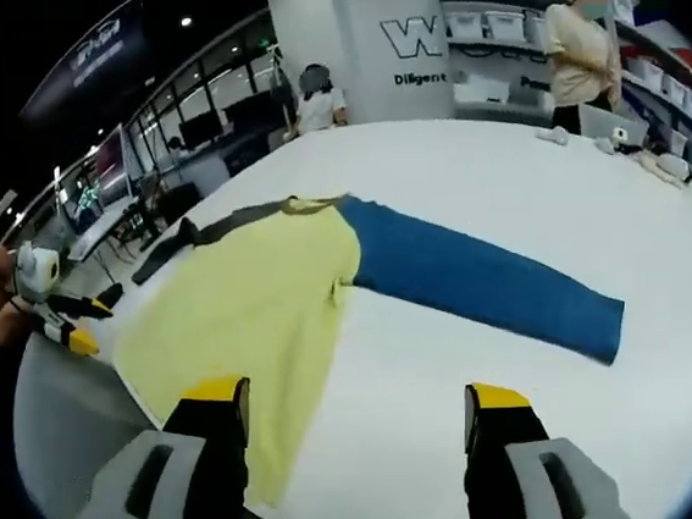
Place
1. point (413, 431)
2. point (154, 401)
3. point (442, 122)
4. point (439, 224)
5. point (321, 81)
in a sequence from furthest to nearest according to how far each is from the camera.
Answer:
point (321, 81) → point (442, 122) → point (439, 224) → point (154, 401) → point (413, 431)

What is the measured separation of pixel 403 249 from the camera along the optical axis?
30.8cm

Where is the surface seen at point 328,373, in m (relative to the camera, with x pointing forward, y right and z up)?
(0.209, -0.015, -0.099)

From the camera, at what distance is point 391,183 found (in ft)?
1.557

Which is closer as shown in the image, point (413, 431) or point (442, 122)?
point (413, 431)

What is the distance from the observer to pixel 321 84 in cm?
194.4

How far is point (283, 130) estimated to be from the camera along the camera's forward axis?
93.47 inches

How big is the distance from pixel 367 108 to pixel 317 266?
8.728 feet

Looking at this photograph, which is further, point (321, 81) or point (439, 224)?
point (321, 81)

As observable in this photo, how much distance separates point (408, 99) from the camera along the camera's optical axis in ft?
7.257

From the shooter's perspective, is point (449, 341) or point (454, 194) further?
point (454, 194)

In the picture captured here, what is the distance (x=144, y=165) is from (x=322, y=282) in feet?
21.395

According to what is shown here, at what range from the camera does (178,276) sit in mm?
397

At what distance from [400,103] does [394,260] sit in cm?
259.7

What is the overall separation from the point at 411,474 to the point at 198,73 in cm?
504.5

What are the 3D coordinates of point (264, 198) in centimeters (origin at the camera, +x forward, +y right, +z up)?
(57.0, -19.1, 14.3)

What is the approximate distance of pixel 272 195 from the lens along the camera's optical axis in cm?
56.9

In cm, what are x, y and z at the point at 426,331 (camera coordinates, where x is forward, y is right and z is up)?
(22.0, 7.3, -6.5)

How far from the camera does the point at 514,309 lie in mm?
207

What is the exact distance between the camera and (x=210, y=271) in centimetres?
37.5

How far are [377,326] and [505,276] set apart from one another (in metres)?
0.150

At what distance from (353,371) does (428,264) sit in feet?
0.482

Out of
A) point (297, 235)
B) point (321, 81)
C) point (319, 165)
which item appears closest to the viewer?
point (297, 235)
